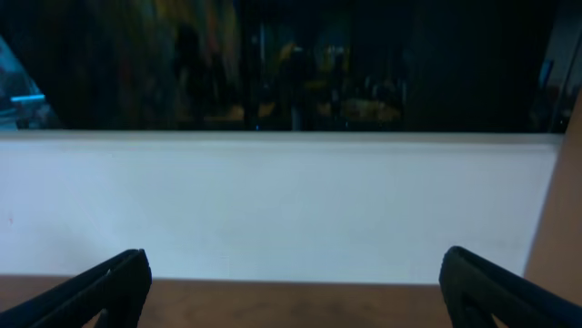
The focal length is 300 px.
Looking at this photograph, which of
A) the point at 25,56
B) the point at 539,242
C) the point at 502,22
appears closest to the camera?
the point at 502,22

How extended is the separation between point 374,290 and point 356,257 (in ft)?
0.295

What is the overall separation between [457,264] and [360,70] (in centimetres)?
54.9

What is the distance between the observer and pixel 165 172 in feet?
2.138

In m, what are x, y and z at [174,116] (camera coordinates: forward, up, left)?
(0.627, 0.099, 0.243)

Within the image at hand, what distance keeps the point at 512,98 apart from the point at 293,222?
530 mm

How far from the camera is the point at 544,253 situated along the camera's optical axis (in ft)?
2.135

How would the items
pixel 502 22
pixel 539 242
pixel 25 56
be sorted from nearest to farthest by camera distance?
pixel 502 22 < pixel 25 56 < pixel 539 242

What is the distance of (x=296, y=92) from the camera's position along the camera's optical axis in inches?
23.70

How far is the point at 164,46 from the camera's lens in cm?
57.7

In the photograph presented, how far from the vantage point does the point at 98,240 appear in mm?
730

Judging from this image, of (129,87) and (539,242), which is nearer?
(129,87)

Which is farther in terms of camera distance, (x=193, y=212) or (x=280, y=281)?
(x=280, y=281)

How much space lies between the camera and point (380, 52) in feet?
1.867

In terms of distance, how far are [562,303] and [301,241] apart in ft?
2.206

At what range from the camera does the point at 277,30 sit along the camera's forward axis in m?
0.561

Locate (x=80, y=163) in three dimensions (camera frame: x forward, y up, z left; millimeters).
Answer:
(652, -2, 464)

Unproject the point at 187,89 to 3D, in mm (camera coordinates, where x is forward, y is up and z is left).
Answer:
(606, 150, 207)

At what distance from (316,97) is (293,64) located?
8.0cm

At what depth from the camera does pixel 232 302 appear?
0.677 metres

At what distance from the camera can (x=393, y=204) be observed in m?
0.669

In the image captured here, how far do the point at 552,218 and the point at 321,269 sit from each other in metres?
0.514

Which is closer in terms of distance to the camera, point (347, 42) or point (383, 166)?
point (347, 42)
